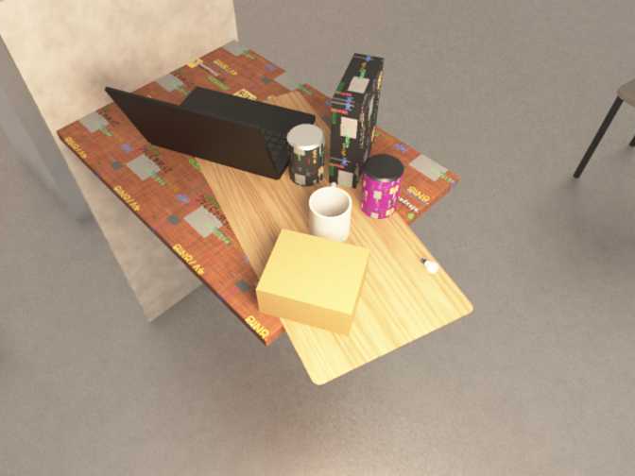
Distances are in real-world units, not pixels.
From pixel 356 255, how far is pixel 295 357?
1.032 m

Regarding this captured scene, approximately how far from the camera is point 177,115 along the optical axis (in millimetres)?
944

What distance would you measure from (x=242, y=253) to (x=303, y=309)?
198mm

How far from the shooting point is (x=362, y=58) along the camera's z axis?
97.9cm

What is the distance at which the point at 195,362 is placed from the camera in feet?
5.874

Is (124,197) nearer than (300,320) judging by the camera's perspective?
No

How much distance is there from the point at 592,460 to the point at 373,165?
128.6 centimetres

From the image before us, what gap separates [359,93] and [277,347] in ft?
3.750

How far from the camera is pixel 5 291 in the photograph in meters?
1.961

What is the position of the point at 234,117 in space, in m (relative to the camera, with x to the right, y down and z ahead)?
(-0.191, -0.278, 1.180)

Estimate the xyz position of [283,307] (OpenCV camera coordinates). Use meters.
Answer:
(-0.055, 0.114, 0.840)

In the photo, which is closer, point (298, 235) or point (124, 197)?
point (298, 235)

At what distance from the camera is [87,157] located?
1118 mm

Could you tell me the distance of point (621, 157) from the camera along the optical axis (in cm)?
243.5

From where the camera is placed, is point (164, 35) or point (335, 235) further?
point (164, 35)

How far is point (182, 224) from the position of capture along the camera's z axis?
100.2 cm

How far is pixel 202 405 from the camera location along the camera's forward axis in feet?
5.565
